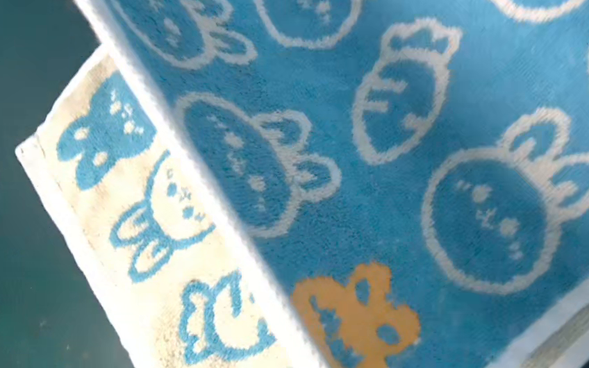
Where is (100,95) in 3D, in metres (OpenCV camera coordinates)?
(-0.092, -0.040, 0.237)

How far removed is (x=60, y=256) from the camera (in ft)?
0.843

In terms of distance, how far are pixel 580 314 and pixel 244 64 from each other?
13.9 cm

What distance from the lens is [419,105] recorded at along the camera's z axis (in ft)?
0.574

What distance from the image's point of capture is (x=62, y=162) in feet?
0.821

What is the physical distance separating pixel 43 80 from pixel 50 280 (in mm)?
109

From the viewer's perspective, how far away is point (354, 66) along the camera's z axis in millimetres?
187

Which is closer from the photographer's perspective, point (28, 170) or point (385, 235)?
point (385, 235)

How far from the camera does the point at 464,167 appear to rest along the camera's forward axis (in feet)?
0.537

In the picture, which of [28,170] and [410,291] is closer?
[410,291]

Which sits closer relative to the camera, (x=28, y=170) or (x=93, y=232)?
(x=93, y=232)

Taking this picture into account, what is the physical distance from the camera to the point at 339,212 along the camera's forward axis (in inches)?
5.80

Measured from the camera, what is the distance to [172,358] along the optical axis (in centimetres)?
20.7

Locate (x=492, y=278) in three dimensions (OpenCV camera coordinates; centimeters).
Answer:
(6.6, 2.9, 15.0)

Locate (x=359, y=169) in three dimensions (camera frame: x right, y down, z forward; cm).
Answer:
(2.4, -0.5, 16.6)

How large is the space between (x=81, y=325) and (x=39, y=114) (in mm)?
118

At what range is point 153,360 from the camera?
0.215 metres

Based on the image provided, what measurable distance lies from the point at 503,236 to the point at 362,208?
4.9 cm

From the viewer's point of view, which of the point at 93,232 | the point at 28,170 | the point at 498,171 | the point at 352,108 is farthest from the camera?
the point at 28,170

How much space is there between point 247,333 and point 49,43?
209 millimetres

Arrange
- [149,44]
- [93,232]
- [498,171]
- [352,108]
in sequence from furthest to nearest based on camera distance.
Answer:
1. [93,232]
2. [352,108]
3. [498,171]
4. [149,44]

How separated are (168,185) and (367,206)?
0.099m

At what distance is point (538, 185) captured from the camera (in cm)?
15.3
